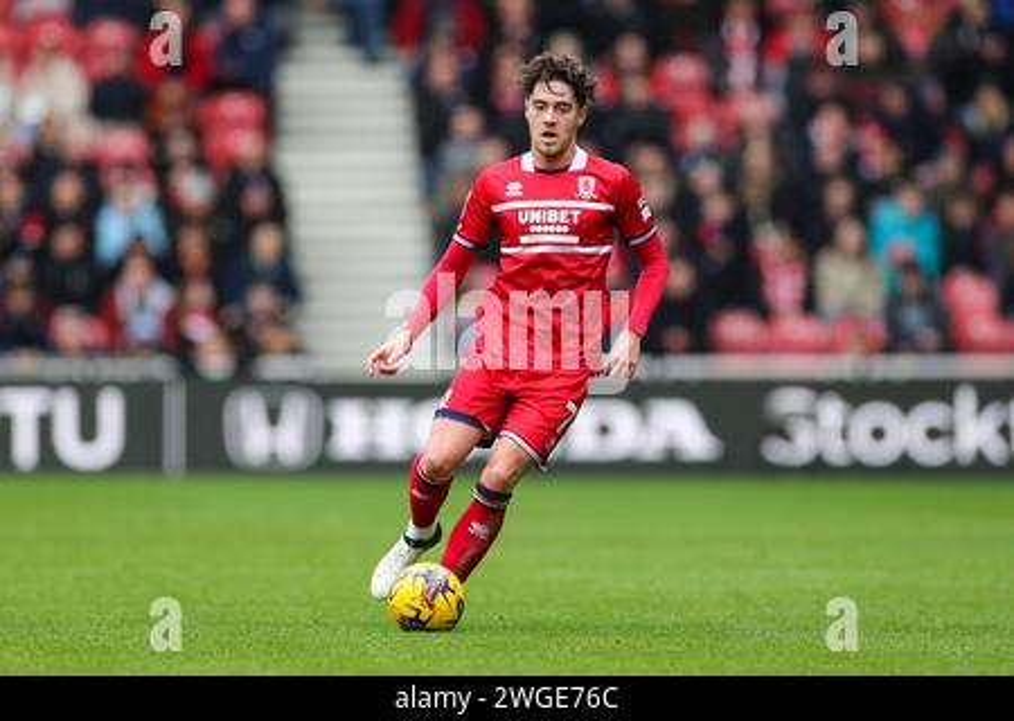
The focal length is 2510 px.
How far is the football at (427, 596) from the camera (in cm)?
1104.7
